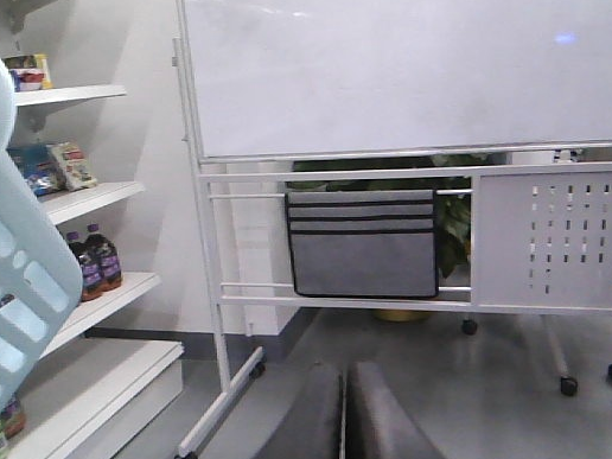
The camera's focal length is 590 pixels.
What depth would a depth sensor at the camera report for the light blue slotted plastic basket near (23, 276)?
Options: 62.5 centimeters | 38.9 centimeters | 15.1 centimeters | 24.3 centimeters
24.3 centimeters

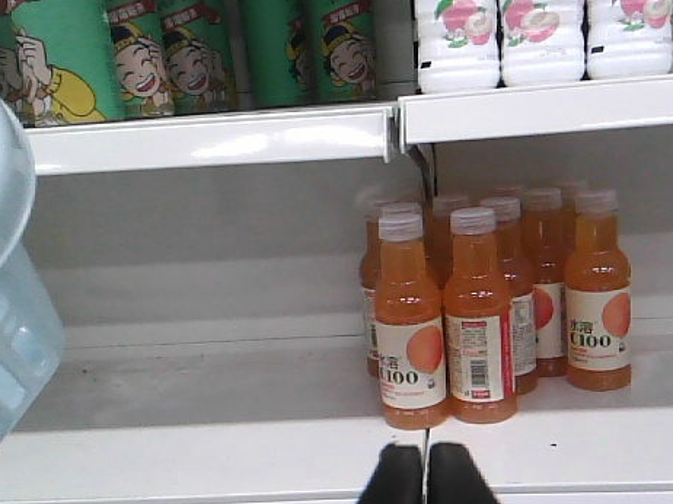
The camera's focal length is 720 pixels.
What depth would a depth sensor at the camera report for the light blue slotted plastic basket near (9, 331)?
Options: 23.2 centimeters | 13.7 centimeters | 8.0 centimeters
23.2 centimeters

